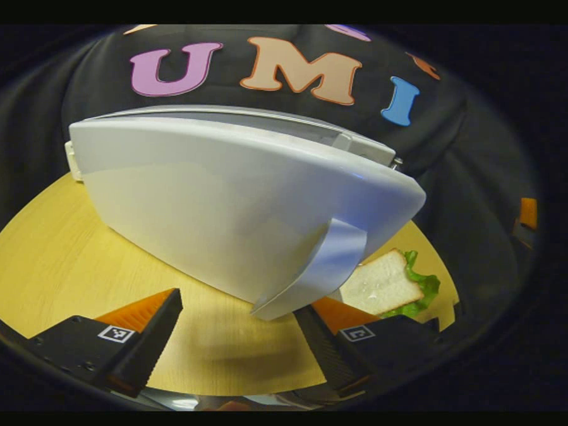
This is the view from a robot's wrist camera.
[INFO] closer to camera (the spot at x=311, y=95 vs the spot at x=318, y=316): The spot at x=318, y=316
[INFO] front-most of the spot at x=139, y=332, the spot at x=129, y=276: The spot at x=139, y=332
[INFO] front-most of the spot at x=348, y=172, the spot at x=203, y=75: The spot at x=348, y=172
[INFO] the spot at x=150, y=320 distance from lens: 3.0 inches
[INFO] straight-line distance the spot at x=311, y=95 to the spot at x=129, y=276: 26.7 inches
[INFO] line length the spot at x=150, y=320 to the spot at x=203, y=75: 26.1 inches
